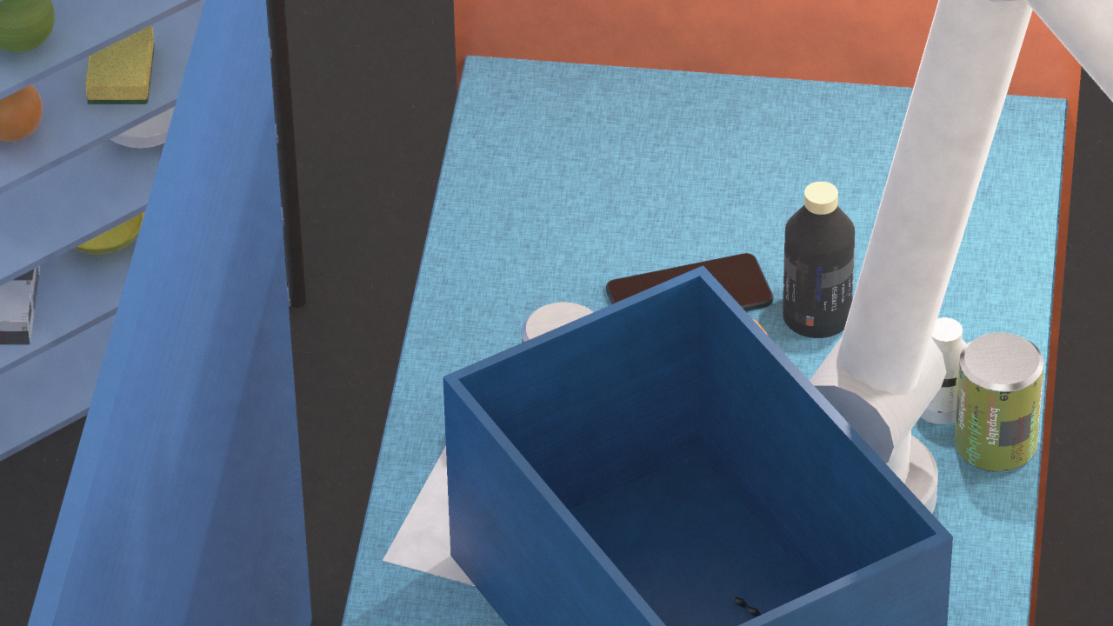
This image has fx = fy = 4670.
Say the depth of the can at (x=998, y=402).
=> 13.4 feet
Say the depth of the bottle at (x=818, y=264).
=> 13.8 feet
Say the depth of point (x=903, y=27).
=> 14.7 feet
